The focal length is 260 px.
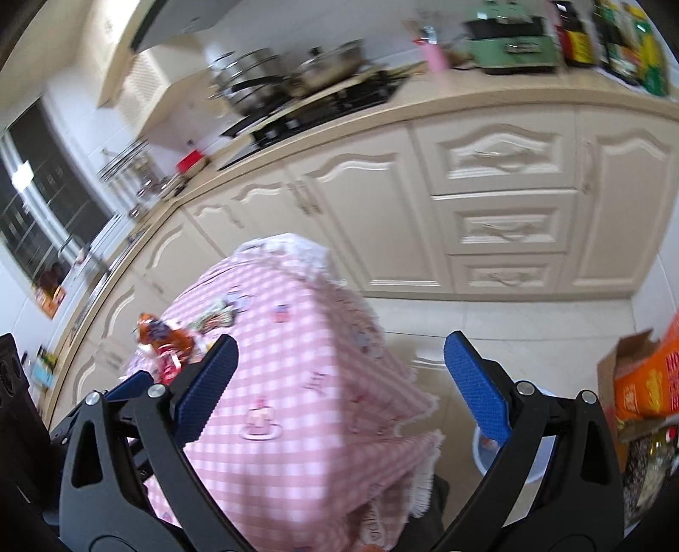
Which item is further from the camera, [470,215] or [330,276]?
[470,215]

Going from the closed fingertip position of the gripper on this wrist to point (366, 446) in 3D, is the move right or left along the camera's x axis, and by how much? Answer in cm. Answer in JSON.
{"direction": "right", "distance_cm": 2.4}

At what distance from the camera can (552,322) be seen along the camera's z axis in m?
0.727

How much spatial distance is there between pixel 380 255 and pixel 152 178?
1.709m

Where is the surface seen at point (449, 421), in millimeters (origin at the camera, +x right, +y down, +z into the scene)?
(359, 527, 701)

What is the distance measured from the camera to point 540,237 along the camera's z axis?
58.6 cm

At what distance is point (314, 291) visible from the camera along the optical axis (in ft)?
1.134

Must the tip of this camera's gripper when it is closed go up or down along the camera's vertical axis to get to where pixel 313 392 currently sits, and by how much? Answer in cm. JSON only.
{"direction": "down", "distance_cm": 9.0}

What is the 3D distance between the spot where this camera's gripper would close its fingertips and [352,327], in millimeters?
255

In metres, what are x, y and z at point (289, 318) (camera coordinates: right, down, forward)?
(-0.065, 0.071, 0.321)

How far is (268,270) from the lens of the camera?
1.376 feet

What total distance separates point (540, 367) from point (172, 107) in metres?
2.401

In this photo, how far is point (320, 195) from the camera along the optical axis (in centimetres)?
80.2

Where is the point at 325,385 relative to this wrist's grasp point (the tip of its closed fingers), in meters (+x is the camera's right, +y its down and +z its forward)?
(-0.017, 0.082, 0.104)

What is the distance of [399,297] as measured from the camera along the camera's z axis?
44.31 inches

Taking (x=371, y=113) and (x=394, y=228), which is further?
(x=394, y=228)

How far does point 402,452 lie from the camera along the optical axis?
262 mm

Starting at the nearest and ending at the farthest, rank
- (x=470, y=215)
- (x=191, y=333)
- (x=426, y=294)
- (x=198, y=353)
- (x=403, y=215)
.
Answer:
(x=198, y=353) < (x=191, y=333) < (x=470, y=215) < (x=403, y=215) < (x=426, y=294)

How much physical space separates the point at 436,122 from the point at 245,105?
0.770 metres

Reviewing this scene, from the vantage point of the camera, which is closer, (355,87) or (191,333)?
(191,333)

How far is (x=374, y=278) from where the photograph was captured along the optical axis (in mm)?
1053

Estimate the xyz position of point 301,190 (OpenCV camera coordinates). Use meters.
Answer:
(-0.128, -0.228, 0.817)

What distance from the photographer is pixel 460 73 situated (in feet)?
1.860

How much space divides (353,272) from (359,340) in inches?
27.79

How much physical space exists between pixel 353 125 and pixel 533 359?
0.935 metres

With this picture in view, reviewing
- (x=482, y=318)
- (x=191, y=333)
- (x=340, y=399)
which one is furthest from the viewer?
(x=482, y=318)

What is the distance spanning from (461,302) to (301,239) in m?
0.754
